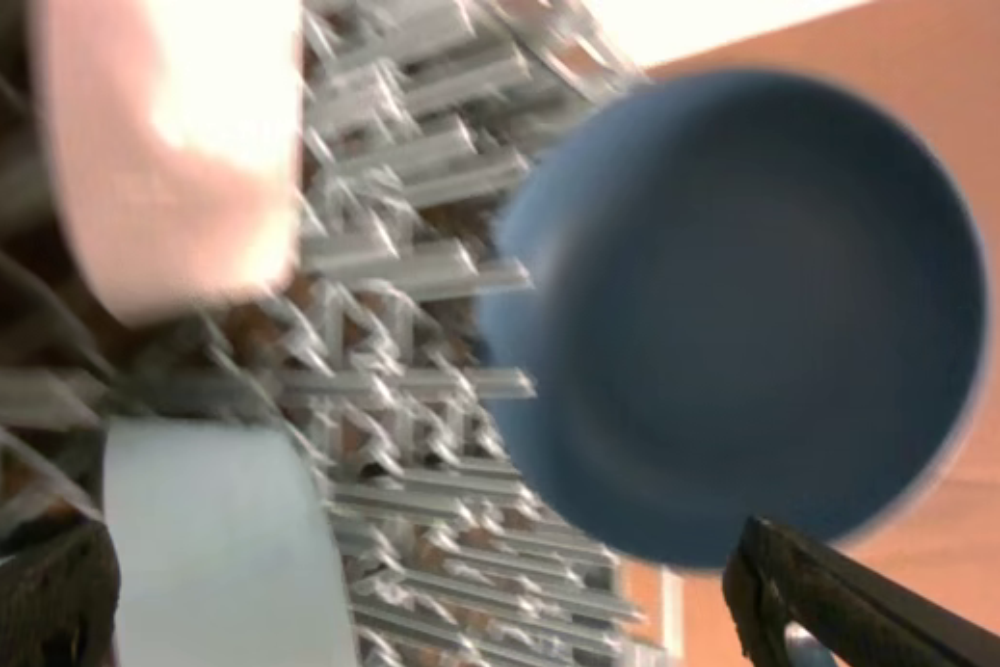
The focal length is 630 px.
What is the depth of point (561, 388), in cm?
32.5
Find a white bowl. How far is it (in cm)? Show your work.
Location: (168, 133)
Edge pixels: (49, 160), (299, 160)
Span in the image = 299 - 49 = 250 px
Real span ≈ 5.7 cm
Distance = focal length * real span / span in the image = 630 * 5.7 / 250 = 14.4 cm
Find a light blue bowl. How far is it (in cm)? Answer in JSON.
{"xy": [218, 560], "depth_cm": 14.8}
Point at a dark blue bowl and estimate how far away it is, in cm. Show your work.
Location: (748, 307)
Edge pixels: (489, 351), (986, 283)
Span in the image = sqrt((986 - 489)^2 + (351 - 283)^2) = 502 px
Real span ≈ 19.7 cm
Distance = focal length * real span / span in the image = 630 * 19.7 / 502 = 24.7 cm
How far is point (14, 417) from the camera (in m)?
0.200
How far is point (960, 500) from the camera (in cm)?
48.6
